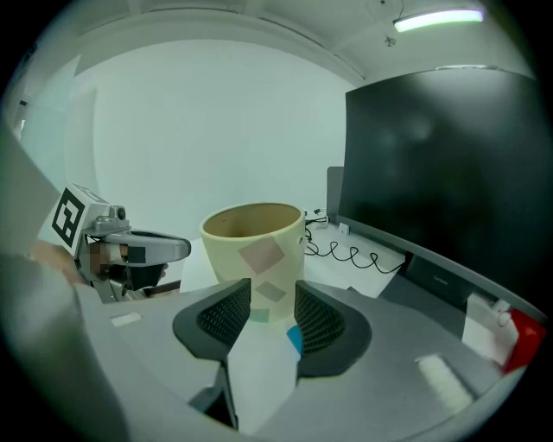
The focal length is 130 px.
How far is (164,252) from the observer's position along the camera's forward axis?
12.4cm

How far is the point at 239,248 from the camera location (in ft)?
0.456

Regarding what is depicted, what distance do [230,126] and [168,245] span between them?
0.569 m

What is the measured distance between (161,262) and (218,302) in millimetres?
120

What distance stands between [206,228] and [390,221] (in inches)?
13.00

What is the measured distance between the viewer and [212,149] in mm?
491

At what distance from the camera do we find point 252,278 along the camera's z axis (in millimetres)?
156

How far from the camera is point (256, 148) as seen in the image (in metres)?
0.554

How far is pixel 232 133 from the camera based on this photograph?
0.498 meters

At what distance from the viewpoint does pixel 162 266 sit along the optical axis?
14.6 centimetres

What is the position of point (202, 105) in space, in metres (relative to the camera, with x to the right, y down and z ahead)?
(-0.315, -0.487, 0.413)

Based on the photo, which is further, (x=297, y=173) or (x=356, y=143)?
(x=297, y=173)

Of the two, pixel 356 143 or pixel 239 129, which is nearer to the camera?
pixel 356 143

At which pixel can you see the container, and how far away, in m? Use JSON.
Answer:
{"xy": [256, 250], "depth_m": 0.143}

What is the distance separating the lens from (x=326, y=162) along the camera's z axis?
0.696 m

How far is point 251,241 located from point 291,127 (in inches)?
26.09

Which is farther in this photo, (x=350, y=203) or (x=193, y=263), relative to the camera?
(x=193, y=263)

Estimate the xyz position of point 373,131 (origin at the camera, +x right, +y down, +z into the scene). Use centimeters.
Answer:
(18.9, -16.7, 18.8)
